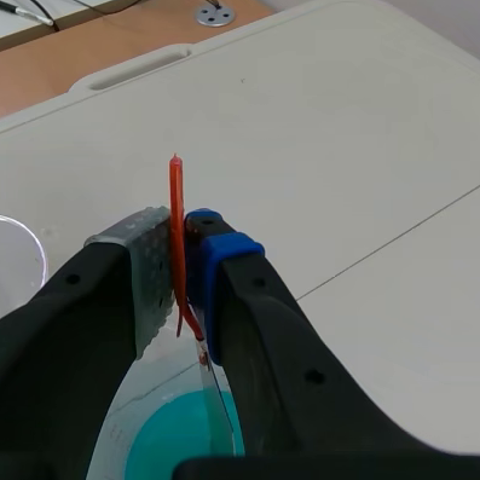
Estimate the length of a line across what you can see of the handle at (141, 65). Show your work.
True span ~ 12.3 cm
Edges: (72, 91), (191, 47)
Span in pixels = sqrt((191 - 72)**2 + (91 - 47)**2) = 127 px
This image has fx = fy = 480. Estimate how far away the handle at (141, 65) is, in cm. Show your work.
Distance = focal length * true span / span in pixels = 480 * 12.3 / 127 = 46.5 cm
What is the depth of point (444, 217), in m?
0.338
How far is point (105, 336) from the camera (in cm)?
9.2
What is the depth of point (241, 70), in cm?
43.2
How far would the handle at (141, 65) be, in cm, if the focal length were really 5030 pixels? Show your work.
Distance = focal length * true span / span in pixels = 5030 * 12.3 / 127 = 487.2 cm
